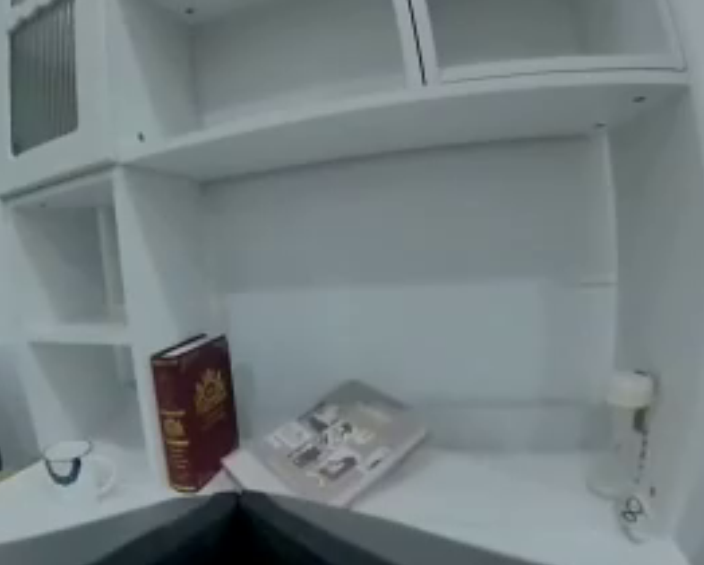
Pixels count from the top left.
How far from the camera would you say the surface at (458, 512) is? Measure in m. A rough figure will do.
about 0.52m
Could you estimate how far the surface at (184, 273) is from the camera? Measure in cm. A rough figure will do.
about 65cm
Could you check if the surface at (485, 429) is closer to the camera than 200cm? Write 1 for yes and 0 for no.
1
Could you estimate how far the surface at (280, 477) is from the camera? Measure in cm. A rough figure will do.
about 52cm
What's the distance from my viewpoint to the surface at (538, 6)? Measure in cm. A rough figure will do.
about 60cm
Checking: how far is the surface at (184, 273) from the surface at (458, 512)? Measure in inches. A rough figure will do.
about 22in
